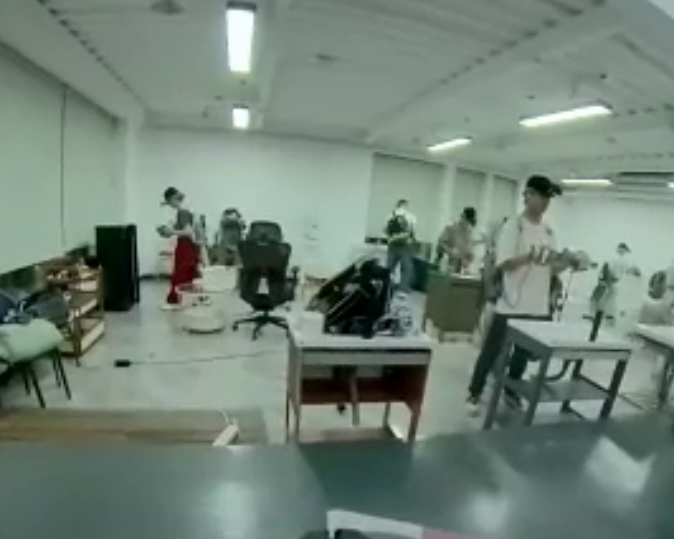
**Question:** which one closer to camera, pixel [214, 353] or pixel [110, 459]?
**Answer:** pixel [110, 459]

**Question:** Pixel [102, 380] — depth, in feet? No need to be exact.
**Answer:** roughly 8 feet

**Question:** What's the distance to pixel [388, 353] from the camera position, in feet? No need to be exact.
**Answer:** roughly 5 feet

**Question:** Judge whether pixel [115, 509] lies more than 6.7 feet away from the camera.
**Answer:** no

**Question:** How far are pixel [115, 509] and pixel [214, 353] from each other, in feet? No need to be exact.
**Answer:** roughly 7 feet

